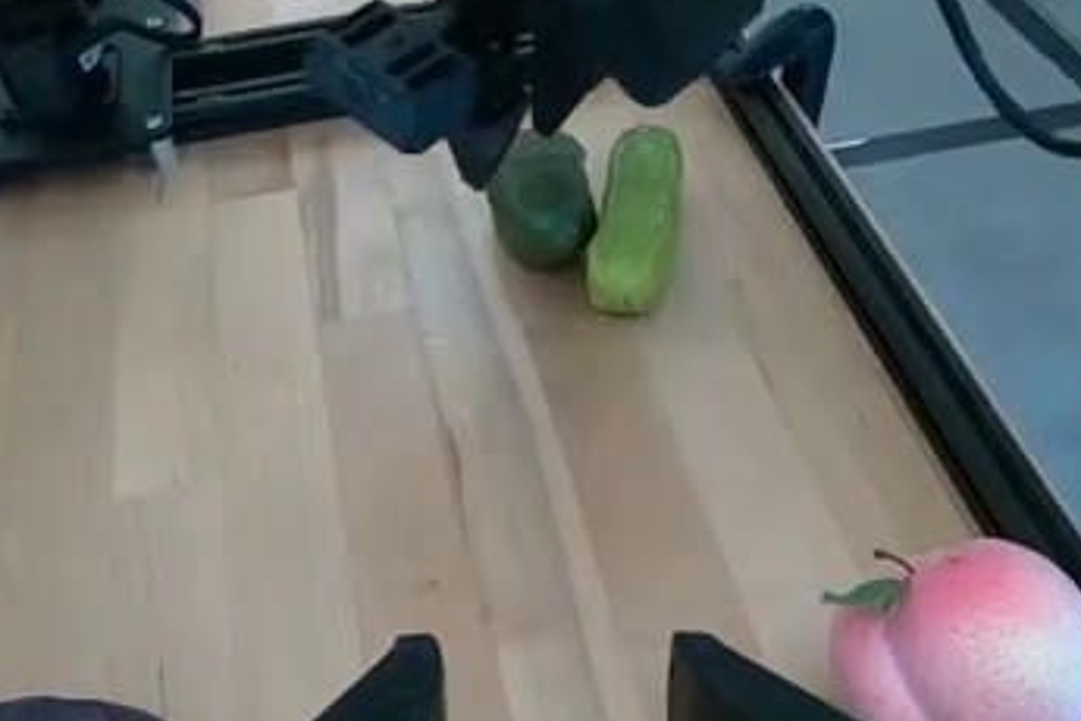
**If a person described the cucumber at column 637, row 246 as being to the left of the green leaf at column 872, row 594 here, did they make an error?**
no

**Dragging the green leaf at column 872, row 594 to the left in the image: away from the centre or toward the centre?**
toward the centre

